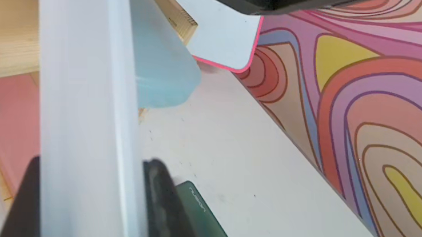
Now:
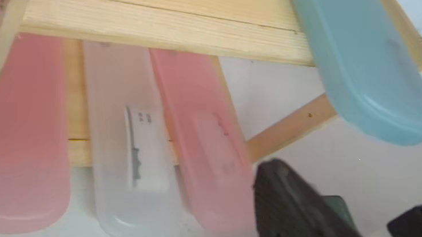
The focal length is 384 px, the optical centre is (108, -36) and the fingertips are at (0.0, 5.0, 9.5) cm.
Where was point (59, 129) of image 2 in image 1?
out of view
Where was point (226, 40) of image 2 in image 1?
out of view
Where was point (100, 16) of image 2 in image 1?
out of view
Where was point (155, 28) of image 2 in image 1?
out of view
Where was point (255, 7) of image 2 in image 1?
[23, 23]
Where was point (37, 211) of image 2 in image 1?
out of view
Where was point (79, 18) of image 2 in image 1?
out of view
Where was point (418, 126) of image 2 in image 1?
[181, 84]
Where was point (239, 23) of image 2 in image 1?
[4, 42]
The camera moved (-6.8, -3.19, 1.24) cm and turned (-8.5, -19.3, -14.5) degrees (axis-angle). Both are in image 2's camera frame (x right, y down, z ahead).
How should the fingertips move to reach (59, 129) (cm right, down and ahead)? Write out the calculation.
In image 1: out of view, so can't triangulate
Estimated depth ≈ 33.2 cm
Right of the camera ≈ -4.2 cm
Down from the camera ≈ 13.4 cm
Offset = (right, down, depth) - fingertips = (-4.2, 13.4, 33.2) - (0.0, 5.0, 9.5) = (-4.2, 8.4, 23.7) cm
Would closing now pinch that exact spot? no
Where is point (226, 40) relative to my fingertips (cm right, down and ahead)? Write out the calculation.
In image 1: out of view, so can't triangulate
Estimated depth ≈ 22.1 cm
Right of the camera ≈ 6.8 cm
Down from the camera ≈ 4.1 cm
Offset = (right, down, depth) - fingertips = (6.8, 4.1, 22.1) - (0.0, 5.0, 9.5) = (6.8, -0.9, 12.6) cm
Would closing now pinch that exact spot? no
